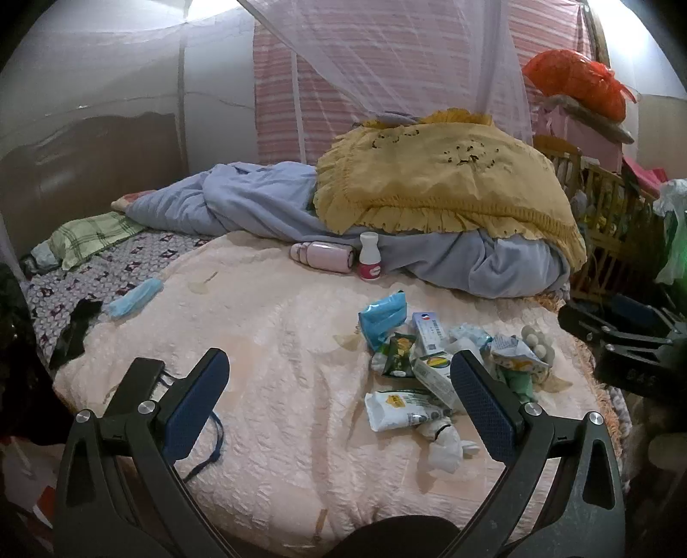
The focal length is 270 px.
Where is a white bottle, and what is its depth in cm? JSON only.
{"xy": [370, 256], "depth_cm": 59.7}
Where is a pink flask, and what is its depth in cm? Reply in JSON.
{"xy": [322, 256], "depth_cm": 63.8}
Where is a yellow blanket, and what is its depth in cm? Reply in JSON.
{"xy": [446, 180], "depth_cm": 49.7}
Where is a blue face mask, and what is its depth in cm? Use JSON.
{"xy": [134, 298], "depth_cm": 48.9}
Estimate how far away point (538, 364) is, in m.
0.27
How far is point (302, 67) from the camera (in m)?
1.18
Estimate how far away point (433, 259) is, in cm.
54.2
